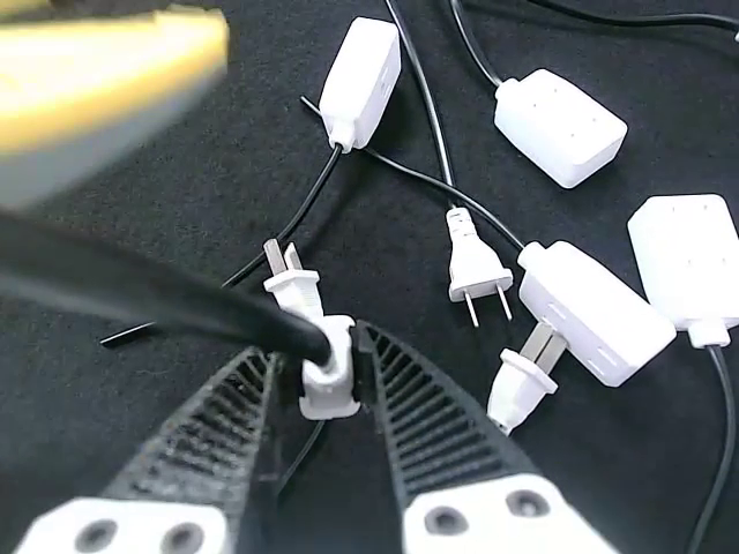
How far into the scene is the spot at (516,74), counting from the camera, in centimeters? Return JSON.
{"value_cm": 24.9}
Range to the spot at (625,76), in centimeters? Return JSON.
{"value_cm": 24.2}
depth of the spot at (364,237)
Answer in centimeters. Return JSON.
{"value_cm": 22.3}
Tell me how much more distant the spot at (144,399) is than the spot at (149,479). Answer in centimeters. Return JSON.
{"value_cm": 12.3}
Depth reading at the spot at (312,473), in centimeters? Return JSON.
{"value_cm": 18.8}
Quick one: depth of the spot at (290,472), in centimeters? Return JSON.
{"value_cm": 18.8}
